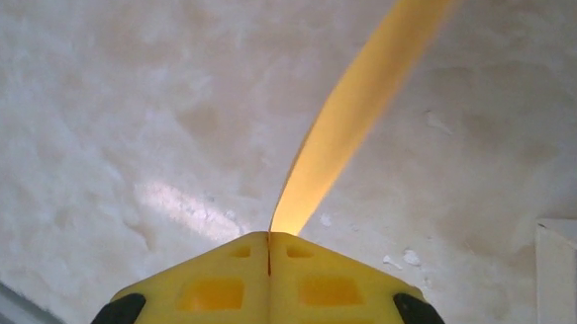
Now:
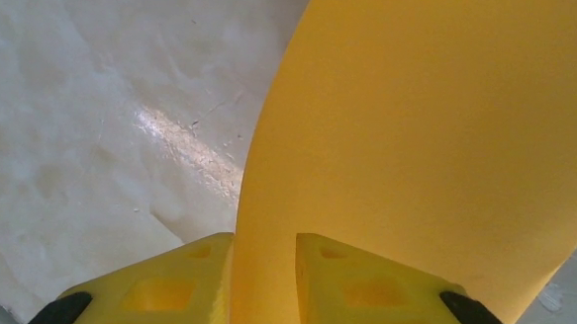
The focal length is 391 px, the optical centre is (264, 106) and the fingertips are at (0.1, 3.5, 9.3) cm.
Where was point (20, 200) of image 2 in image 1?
[47, 235]
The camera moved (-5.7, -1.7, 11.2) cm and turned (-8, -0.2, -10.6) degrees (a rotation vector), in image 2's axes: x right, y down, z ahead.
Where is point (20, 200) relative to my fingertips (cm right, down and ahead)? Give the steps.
Same point in image 1: (47, 235)
Lens distortion: small
Corrected for the turn = (47, 235) rotated by (8, 0.2, 10.6) degrees = (40, 137)
Disparity in y = 137 - 200 = -63 px
Pixels from centre = 137 - 106 = 31 px
Depth = (focal length · move down - pixels from centre · move ahead) / disparity = (391 · (-1.7) - 31 · 11.2) / (-63) = (-664.7 - 347.2) / (-63) = -1011.9 / (-63) = 16.1 cm
Right of the camera = (x - centre x) · depth / focal length = (20 - 264) · 16.1 / 391 = -10.0 cm
Down from the camera = (y - centre y) · depth / focal length = (200 - 106) · 16.1 / 391 = 3.9 cm
Offset = (right, down, depth) - fingertips = (-10.0, 3.9, 16.1) - (0.1, 3.5, 9.3) = (-10.1, 0.4, 6.8) cm
Is that point where the fingertips would close? no
